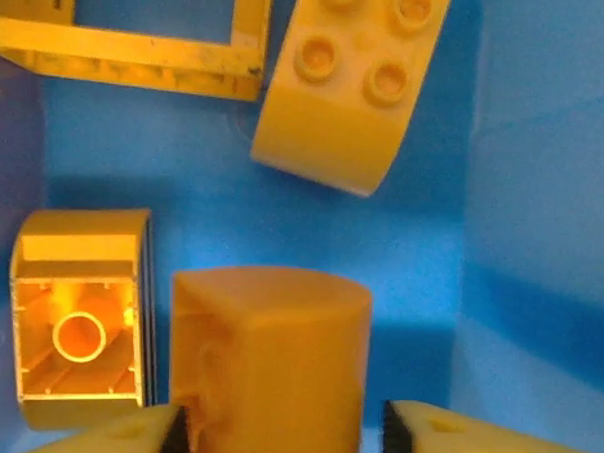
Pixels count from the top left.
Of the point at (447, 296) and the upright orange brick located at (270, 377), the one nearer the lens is the upright orange brick located at (270, 377).
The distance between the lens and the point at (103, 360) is 13 centimetres.
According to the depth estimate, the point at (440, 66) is 15 centimetres from the camera.
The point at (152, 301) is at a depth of 14 centimetres.
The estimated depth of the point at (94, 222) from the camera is 13 centimetres.
